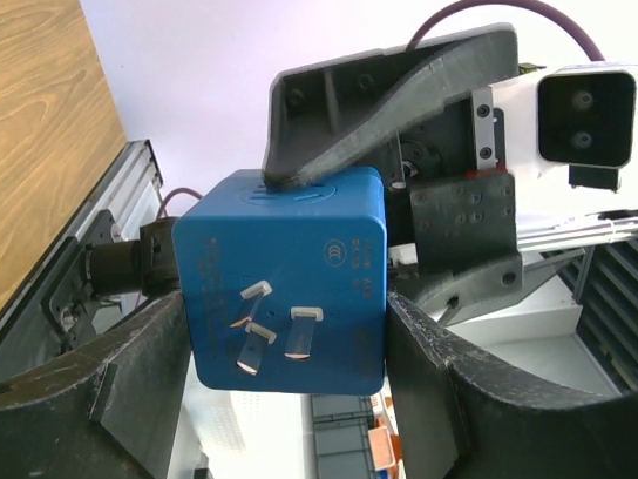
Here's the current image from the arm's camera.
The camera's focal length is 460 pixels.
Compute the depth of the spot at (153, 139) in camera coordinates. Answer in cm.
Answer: 77.5
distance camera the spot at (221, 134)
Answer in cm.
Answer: 78.5
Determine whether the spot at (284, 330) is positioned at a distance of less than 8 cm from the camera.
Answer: nope
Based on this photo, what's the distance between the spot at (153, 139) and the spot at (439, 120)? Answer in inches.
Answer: 25.9
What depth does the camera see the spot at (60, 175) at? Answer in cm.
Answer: 50.3
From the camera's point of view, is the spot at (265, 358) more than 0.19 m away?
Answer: nope
